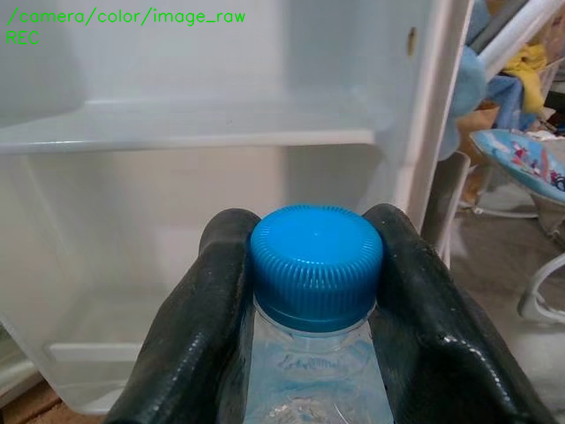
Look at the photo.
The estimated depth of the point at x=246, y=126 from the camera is 0.25 meters.
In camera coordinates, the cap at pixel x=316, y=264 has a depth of 0.07 meters.
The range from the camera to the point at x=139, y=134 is 0.25 meters.
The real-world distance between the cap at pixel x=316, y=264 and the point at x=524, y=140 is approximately 1.11 meters.
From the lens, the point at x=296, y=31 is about 0.26 meters away.
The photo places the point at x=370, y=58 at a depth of 0.25 meters.
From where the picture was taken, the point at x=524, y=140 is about 0.96 meters away.
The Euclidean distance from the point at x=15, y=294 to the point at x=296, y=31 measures 0.34 meters.
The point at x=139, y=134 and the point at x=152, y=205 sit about 0.12 meters from each other.
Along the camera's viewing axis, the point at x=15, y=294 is 0.34 meters out.
